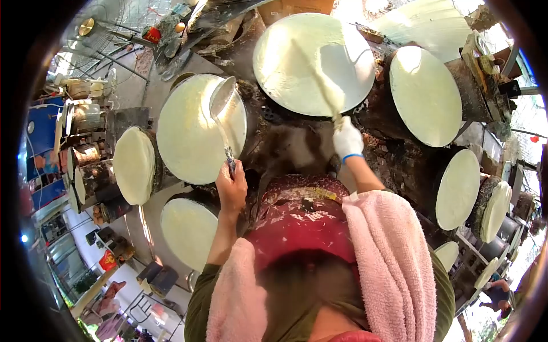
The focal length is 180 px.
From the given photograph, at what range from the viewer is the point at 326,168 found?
133.9cm

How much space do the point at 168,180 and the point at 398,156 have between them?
4.309 feet

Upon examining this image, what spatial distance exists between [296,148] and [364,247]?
1.15m

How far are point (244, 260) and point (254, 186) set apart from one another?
2.894 ft

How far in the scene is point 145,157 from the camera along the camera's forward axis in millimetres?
560

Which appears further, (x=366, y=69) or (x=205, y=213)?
(x=205, y=213)

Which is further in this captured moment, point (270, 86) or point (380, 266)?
point (270, 86)

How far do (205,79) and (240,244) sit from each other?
53.2 cm

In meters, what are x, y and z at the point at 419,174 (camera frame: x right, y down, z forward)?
(0.654, -0.037, 0.682)

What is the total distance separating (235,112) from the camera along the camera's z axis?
498mm

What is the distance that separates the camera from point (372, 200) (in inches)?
12.14

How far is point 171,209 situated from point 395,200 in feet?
2.55

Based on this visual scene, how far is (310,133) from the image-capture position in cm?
126.1

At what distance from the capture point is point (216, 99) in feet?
1.10

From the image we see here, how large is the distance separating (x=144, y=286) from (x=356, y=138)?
9.324 feet

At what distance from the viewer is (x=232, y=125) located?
507mm

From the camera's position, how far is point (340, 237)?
257 millimetres

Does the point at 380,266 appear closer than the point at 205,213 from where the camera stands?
Yes

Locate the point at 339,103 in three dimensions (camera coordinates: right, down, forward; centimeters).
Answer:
(15.4, -23.0, 45.8)

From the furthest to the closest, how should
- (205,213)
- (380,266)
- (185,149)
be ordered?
1. (205,213)
2. (185,149)
3. (380,266)

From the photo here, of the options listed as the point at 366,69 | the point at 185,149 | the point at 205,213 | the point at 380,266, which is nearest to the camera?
the point at 380,266

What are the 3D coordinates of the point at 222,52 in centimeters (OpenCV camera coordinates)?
(-27.2, -55.1, 55.7)

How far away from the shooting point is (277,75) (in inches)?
18.19
